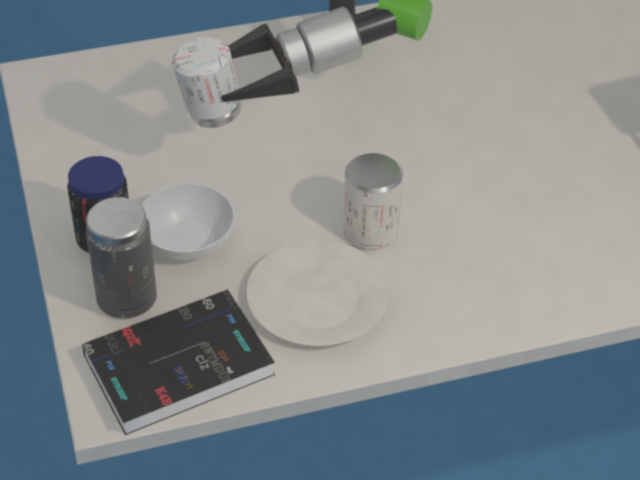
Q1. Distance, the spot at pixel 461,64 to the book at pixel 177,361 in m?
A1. 0.71

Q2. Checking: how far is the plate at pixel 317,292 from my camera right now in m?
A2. 1.68

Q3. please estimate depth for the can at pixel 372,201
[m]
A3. 1.67

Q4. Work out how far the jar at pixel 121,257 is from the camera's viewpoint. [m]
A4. 1.56

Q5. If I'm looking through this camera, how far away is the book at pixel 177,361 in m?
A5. 1.57

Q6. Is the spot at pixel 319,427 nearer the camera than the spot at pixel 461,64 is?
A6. no

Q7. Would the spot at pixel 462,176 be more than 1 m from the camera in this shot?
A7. yes

